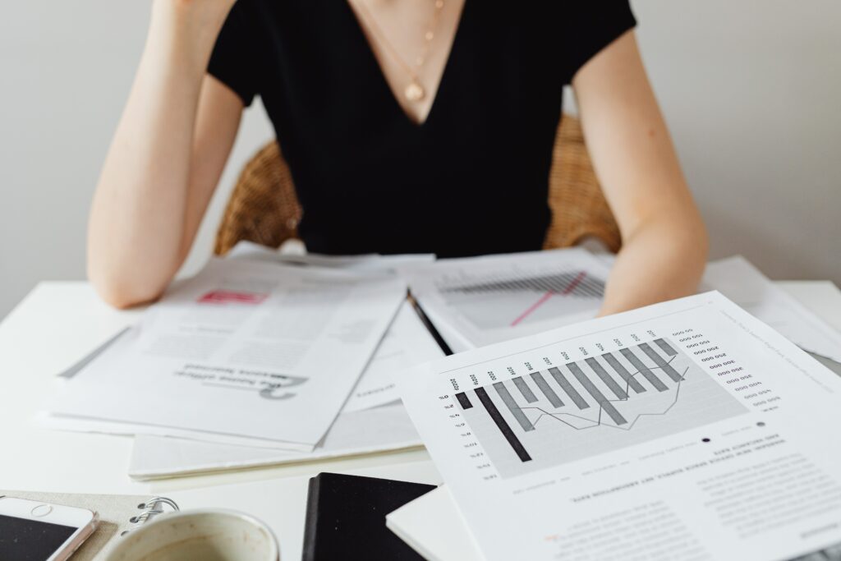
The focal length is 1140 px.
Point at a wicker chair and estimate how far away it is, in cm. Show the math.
Pixel: (282, 209)
Opposite edges: (228, 206), (601, 193)
Size in the image = √((601 − 228)² + (206 − 193)²) = 373 px
True size ≈ 43.5 cm
Distance = focal length × true size ÷ size in the image = 1140 × 43.5 ÷ 373 = 132.9 cm
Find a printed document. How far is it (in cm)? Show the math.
Pixel: (241, 356)
Opposite edges: (52, 406), (403, 301)
Size in the image = √((403 − 52)² + (406 − 301)²) = 366 px
True size ≈ 28.0 cm
Distance = focal length × true size ÷ size in the image = 1140 × 28.0 ÷ 366 = 87.2 cm
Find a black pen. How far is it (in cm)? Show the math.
Pixel: (429, 324)
Opposite edges: (406, 291), (450, 354)
Size in the image = √((450 − 406)² + (354 − 291)²) = 77 px
True size ≈ 6.1 cm
Distance = focal length × true size ÷ size in the image = 1140 × 6.1 ÷ 77 = 90.3 cm
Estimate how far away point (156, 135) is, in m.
0.980
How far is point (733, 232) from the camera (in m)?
1.651
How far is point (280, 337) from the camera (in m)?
0.905
